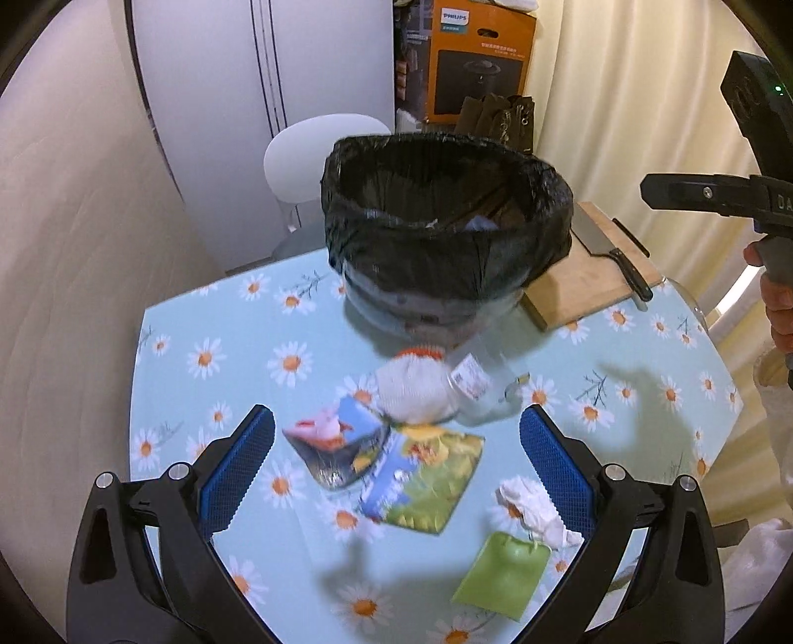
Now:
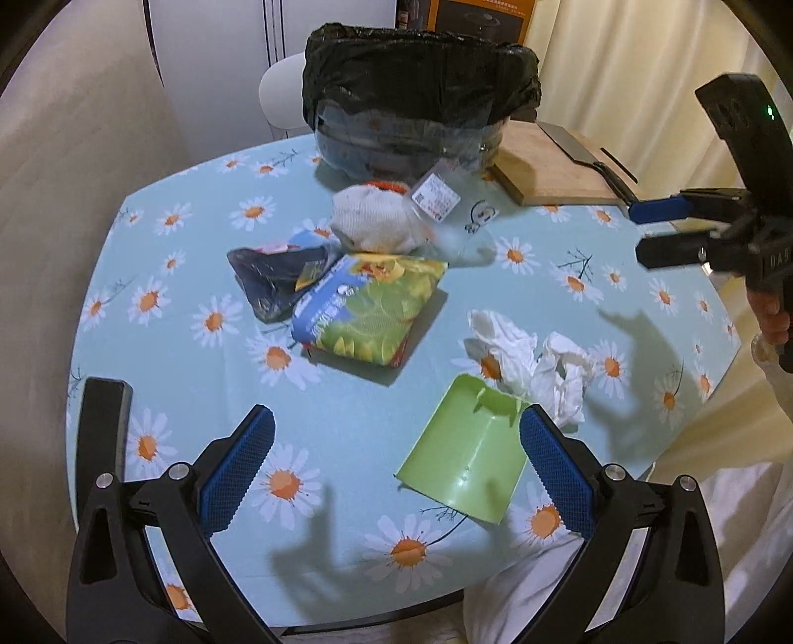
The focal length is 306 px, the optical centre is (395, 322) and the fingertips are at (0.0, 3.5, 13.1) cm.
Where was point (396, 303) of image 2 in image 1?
[444, 485]
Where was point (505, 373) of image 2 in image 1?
[527, 521]
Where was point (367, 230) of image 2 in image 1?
[412, 412]
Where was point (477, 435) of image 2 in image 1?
[508, 562]
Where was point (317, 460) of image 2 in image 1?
[389, 590]
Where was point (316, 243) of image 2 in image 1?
[368, 428]
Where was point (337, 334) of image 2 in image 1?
[399, 513]
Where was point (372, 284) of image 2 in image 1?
[423, 468]
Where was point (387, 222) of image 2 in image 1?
[430, 403]
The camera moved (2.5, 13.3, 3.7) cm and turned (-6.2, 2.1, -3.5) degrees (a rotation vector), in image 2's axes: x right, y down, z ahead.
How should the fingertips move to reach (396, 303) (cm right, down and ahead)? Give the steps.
In image 1: (444, 485)
Lens distortion: too large to triangulate
Estimated depth ≈ 21.8 cm
Right of the camera = (x - centre x) · depth / focal length = (396 - 395) · 21.8 / 306 = 0.1 cm
Down from the camera = (y - centre y) · depth / focal length = (303 - 322) · 21.8 / 306 = -1.4 cm
From the fingertips = (right, down, depth) - fingertips = (0.1, -1.4, 21.8) - (0.0, 3.5, 13.1) = (0.1, -4.9, 8.7) cm
If I closed now, would that point be between the fingertips? no
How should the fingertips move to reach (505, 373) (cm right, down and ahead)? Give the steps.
In image 1: (527, 521)
Lens distortion: too large to triangulate
Estimated depth ≈ 21.0 cm
Right of the camera ≈ 8.0 cm
Down from the camera ≈ 3.7 cm
From the fingertips = (right, down, depth) - fingertips = (8.0, 3.7, 21.0) - (0.0, 3.5, 13.1) = (8.0, 0.2, 7.9) cm
If I closed now, would that point be between the fingertips? no
